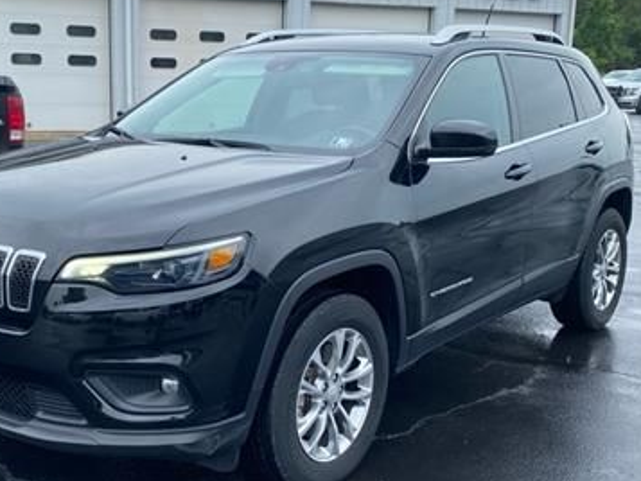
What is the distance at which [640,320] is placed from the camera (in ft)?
21.6

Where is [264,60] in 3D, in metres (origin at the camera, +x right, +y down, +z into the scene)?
(-0.31, -0.98, 4.86)

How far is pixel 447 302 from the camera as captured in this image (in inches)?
168

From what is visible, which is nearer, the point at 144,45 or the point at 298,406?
the point at 298,406

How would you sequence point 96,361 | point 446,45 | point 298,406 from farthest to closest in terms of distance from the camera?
point 446,45
point 298,406
point 96,361

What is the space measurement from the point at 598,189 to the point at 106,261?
3.73 meters

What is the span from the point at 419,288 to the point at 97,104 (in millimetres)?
14500

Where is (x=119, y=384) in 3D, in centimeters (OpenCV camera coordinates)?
(-69, 50, 301)

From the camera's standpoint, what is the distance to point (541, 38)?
18.4ft

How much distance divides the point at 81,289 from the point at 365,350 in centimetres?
133

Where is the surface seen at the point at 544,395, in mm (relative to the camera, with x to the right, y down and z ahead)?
(1209, 844, 4965)

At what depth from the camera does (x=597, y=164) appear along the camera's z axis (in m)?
5.73

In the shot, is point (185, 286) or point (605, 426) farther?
point (605, 426)

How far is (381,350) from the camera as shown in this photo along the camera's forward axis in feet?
12.6

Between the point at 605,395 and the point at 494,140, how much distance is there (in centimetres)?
183

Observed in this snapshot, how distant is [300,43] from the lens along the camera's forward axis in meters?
4.90

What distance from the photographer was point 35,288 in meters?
2.97

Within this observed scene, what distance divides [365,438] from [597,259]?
2774mm

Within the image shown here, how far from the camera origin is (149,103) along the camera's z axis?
16.3ft

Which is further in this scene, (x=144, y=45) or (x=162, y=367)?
(x=144, y=45)

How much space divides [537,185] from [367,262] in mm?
1727

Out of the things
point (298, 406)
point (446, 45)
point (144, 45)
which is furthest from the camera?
point (144, 45)

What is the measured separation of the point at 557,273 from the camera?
543 centimetres
